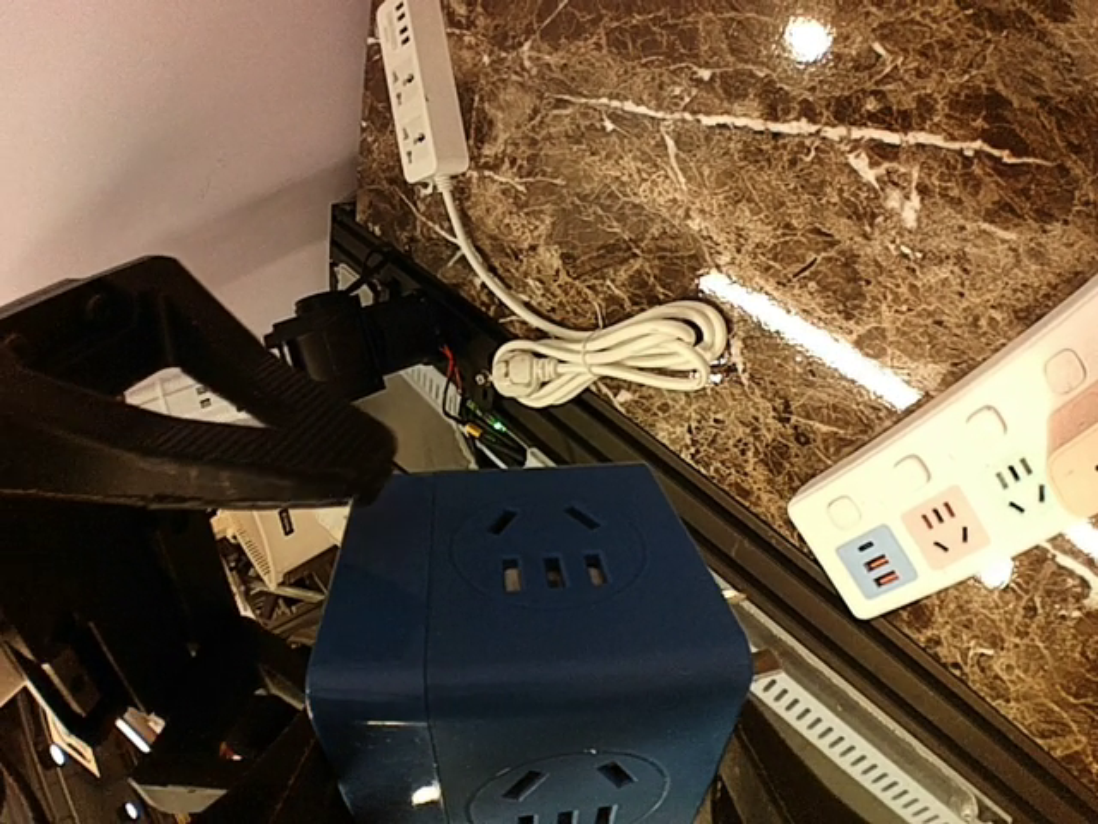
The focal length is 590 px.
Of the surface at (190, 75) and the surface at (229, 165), the surface at (190, 75) is higher.
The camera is 27.8 cm above the table.
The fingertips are 23.7 cm off the table.
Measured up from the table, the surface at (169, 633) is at 29.0 cm.
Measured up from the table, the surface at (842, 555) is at 3.0 cm.
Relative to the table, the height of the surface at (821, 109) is 0.0 cm.
